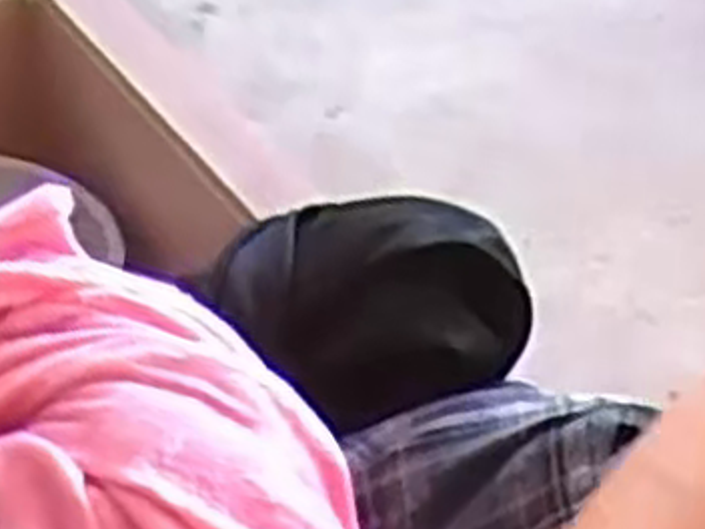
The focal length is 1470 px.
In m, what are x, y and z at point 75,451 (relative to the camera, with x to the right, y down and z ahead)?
(-0.072, 0.049, 0.377)

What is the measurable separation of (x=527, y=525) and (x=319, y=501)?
66 millimetres

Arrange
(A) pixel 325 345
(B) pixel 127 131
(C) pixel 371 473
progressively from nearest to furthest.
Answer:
(C) pixel 371 473
(A) pixel 325 345
(B) pixel 127 131

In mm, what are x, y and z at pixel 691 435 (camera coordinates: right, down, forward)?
(58, 30, 256)

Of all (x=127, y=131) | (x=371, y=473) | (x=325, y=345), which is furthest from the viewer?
(x=127, y=131)

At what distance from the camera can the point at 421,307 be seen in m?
0.48

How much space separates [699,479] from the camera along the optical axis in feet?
0.81

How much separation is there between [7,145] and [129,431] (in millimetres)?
461

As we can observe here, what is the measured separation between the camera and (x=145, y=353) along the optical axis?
0.40 meters

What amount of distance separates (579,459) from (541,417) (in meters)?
0.02

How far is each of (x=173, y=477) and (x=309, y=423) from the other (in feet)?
0.17

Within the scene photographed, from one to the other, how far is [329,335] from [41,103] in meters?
0.35

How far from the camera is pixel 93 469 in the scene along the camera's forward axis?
14.63 inches

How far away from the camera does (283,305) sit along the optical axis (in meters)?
0.49

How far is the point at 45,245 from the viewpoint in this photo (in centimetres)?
46.8

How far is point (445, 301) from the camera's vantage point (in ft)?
1.59

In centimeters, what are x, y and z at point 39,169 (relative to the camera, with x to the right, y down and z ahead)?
(-17.2, -5.2, 79.9)

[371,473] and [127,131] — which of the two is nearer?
[371,473]

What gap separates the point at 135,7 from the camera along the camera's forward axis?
2.54 m

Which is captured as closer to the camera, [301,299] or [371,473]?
[371,473]

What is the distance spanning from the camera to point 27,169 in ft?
2.62

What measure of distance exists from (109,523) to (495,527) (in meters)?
0.12
